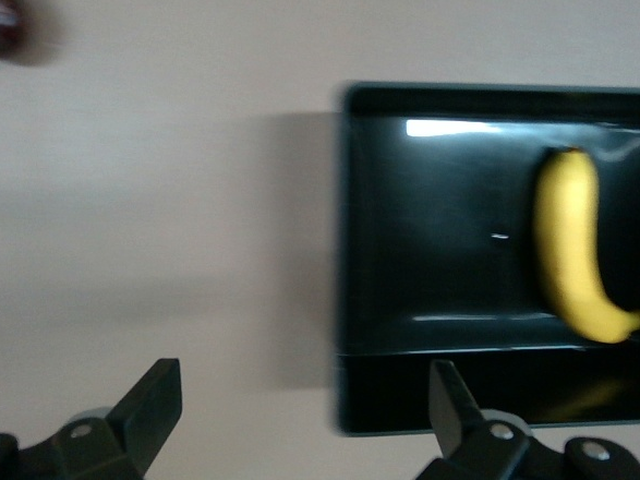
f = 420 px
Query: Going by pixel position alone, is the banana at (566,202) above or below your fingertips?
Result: Above
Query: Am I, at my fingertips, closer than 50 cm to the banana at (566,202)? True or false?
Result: True
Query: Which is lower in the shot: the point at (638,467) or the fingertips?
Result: The point at (638,467)
